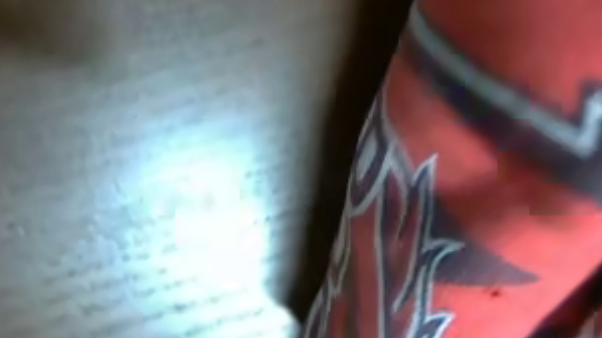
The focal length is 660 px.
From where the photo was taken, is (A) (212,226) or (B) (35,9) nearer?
(B) (35,9)

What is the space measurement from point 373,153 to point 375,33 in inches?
1.34

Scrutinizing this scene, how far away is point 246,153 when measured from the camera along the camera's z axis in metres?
0.157

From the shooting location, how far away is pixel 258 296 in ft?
0.575

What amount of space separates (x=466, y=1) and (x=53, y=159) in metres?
0.091

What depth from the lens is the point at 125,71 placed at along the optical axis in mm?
142

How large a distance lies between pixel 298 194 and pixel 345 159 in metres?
0.014

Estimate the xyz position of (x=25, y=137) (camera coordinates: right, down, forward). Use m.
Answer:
(-0.055, -0.006, 0.143)

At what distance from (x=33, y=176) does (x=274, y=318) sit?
0.070 m

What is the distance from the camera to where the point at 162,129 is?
0.150 metres

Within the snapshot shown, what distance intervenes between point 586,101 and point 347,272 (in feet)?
0.213

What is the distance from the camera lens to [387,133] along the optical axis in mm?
130

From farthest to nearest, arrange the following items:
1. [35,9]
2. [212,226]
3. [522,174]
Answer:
1. [212,226]
2. [35,9]
3. [522,174]

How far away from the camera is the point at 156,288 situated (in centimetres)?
16.6

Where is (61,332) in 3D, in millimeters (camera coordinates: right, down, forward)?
(-55, 39, 165)

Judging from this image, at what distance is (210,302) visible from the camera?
17.2 centimetres

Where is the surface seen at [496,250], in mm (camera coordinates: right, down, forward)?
(36, 15, 115)

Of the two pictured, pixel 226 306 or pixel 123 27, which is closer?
pixel 123 27

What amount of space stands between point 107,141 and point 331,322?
6.4 cm

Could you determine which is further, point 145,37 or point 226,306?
point 226,306

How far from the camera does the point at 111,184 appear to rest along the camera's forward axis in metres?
0.152

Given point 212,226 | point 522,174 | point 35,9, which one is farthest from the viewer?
point 212,226

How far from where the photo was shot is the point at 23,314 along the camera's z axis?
0.524 feet
